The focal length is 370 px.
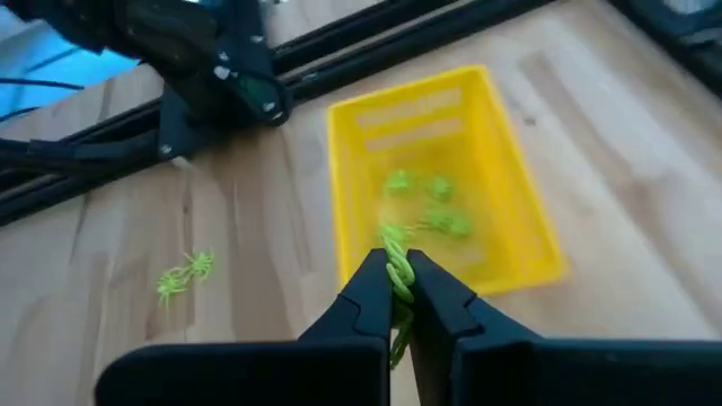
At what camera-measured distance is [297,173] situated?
0.320 m

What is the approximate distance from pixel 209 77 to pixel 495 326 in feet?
1.064

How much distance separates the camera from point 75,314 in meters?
0.309

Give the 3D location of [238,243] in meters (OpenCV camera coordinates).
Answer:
(-0.105, 0.032, 0.301)

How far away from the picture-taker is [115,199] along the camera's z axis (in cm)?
36.4

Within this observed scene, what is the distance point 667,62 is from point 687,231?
142mm

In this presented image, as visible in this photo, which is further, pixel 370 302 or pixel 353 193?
pixel 353 193

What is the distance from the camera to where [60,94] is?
1.583ft

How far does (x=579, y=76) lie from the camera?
0.960 ft

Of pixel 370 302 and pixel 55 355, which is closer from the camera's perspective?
pixel 370 302

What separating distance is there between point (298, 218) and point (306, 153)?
6.4 centimetres

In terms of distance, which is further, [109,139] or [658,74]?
[109,139]

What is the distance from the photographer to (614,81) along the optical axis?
28.2cm

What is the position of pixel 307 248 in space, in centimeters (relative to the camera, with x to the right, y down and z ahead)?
(-4.5, 3.4, 28.2)

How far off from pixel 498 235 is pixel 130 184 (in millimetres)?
353

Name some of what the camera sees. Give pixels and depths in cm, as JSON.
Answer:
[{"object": "yellow-green spider", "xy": [394, 265], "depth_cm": 9.3}]

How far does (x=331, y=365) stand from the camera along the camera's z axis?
3.5 cm

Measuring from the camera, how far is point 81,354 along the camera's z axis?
289mm
